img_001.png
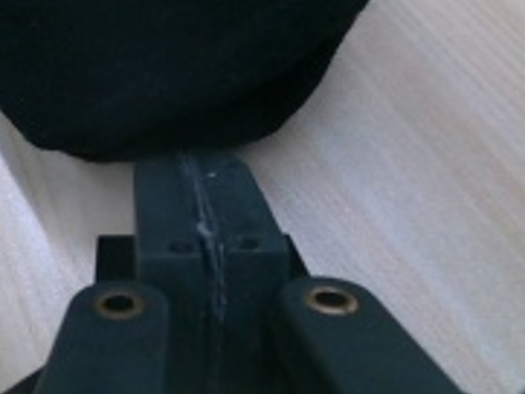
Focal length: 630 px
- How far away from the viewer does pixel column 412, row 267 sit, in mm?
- That's 120 mm.
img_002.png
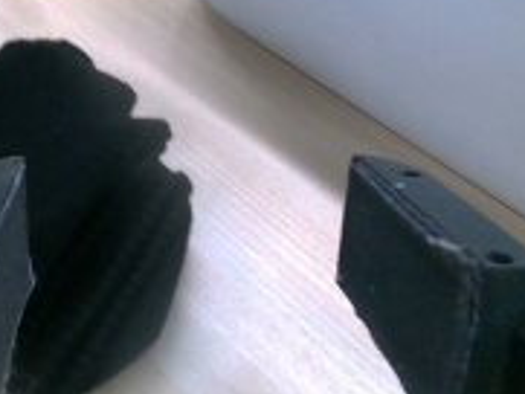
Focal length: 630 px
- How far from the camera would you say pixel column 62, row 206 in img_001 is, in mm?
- It's roughly 114 mm from the lens.
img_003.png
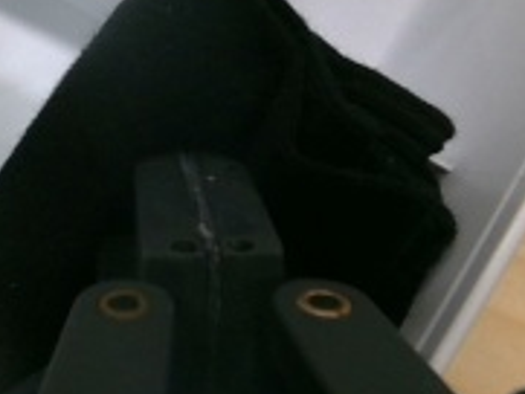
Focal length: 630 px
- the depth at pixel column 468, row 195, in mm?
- The depth is 101 mm.
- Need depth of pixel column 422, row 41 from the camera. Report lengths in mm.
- The depth is 169 mm.
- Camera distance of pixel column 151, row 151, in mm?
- Around 97 mm.
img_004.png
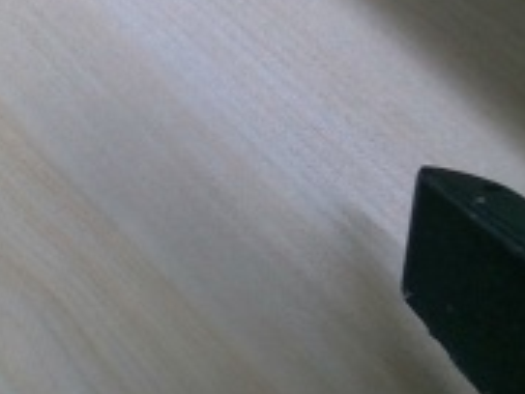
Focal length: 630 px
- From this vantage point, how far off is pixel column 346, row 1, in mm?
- Somewhere near 137 mm.
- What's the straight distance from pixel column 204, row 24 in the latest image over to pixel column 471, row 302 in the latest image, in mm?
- ~80 mm
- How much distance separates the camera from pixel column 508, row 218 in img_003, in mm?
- I'd estimate 103 mm.
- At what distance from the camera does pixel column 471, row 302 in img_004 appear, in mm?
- Somewhere near 88 mm.
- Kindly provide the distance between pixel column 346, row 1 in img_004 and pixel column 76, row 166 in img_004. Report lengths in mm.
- It's about 67 mm.
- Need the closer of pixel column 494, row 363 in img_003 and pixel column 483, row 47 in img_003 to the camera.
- Pretty sure it's pixel column 483, row 47 in img_003.
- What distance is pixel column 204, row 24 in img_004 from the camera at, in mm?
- 137 mm or so.
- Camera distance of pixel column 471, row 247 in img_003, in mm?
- I'd say 107 mm.
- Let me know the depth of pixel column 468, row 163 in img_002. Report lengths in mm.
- It's roughly 181 mm from the lens.
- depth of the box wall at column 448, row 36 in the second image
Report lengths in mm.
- Roughly 152 mm.
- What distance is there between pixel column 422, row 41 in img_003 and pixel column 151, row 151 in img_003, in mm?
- Approximately 97 mm.
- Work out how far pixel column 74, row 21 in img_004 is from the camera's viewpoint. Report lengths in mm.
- Close to 137 mm.
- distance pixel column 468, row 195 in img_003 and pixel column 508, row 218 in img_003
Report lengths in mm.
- Looks like 7 mm.
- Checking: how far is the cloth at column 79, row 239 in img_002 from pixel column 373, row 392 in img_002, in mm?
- About 80 mm, straight-line.
